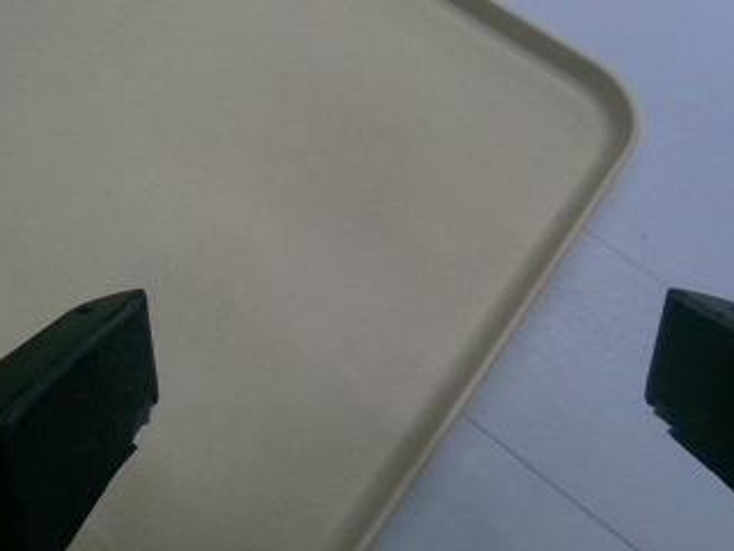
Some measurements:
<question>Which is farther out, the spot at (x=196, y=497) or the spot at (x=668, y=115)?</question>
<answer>That would be the spot at (x=668, y=115).</answer>
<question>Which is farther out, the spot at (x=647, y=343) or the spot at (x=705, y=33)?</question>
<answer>That would be the spot at (x=705, y=33).</answer>
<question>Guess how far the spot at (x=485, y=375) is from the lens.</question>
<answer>Roughly 18.1 centimeters.</answer>
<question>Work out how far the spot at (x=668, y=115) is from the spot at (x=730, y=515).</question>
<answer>Around 16.1 centimeters.</answer>
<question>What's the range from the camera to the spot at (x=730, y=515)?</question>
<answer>About 17.3 centimeters from the camera.</answer>
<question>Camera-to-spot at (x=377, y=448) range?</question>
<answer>16.9 centimeters, roughly.</answer>
